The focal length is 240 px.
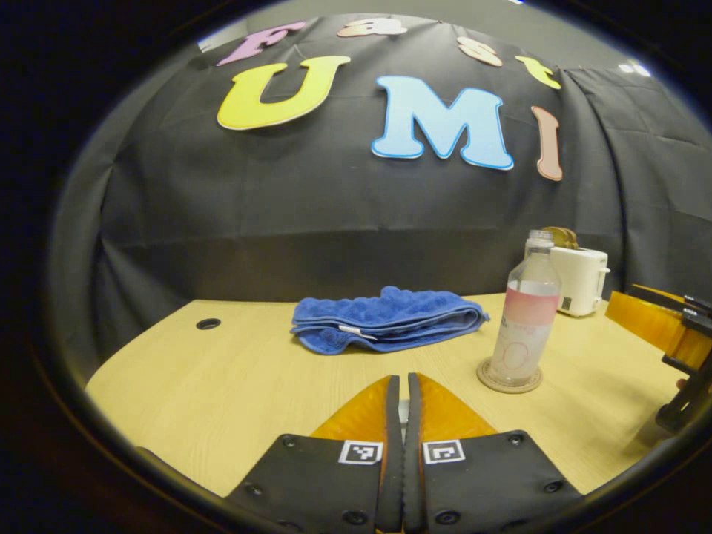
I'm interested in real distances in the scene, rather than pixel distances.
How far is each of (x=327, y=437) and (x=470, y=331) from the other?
0.388m

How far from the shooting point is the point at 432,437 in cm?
6.8

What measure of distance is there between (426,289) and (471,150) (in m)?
0.428

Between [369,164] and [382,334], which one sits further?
[369,164]

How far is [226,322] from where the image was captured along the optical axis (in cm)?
48.2

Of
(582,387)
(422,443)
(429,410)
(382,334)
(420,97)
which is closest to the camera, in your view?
(422,443)

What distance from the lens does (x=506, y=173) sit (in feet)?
1.639

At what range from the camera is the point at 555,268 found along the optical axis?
0.413m

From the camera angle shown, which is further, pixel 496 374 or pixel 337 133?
pixel 337 133

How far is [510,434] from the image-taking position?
0.052 meters

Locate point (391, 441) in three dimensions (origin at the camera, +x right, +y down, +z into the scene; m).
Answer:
(0.009, 0.076, 0.067)

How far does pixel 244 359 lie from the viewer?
341 mm

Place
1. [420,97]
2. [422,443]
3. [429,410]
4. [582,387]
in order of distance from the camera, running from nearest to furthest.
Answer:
[422,443] → [429,410] → [582,387] → [420,97]

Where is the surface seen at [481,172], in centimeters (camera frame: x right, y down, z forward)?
(31.2, -28.5, 50.6)

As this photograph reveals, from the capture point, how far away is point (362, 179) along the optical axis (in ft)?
1.711

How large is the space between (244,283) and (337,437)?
565 mm

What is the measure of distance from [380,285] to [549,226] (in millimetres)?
523

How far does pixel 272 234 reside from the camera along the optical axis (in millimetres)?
538

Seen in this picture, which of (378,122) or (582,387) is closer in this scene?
(582,387)

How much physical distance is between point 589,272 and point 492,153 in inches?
16.52

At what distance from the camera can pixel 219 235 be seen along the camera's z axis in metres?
0.533

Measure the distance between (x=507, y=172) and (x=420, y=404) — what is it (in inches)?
26.05

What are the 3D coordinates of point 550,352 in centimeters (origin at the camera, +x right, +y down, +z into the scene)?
(30.9, 16.2, 26.6)
